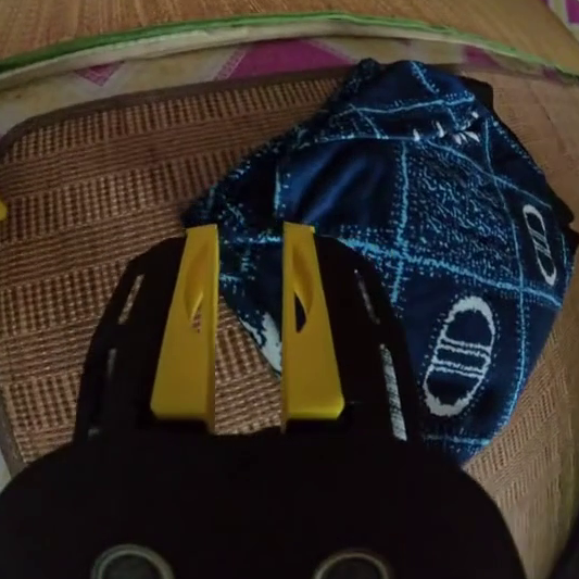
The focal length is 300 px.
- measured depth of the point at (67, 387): 0.126m
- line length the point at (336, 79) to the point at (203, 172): 0.133m
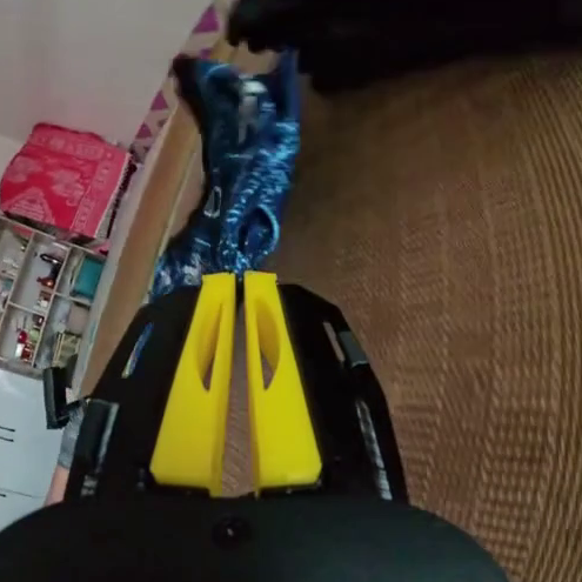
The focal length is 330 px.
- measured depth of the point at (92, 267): 3.240m
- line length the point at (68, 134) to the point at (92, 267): 1.548m
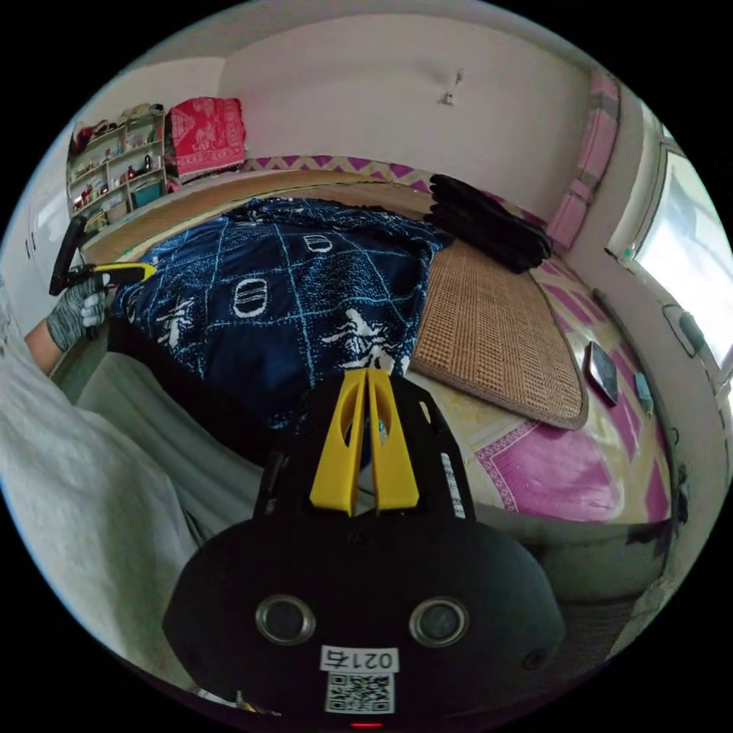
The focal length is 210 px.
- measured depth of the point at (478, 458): 0.218m
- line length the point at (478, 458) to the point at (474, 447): 0.014m
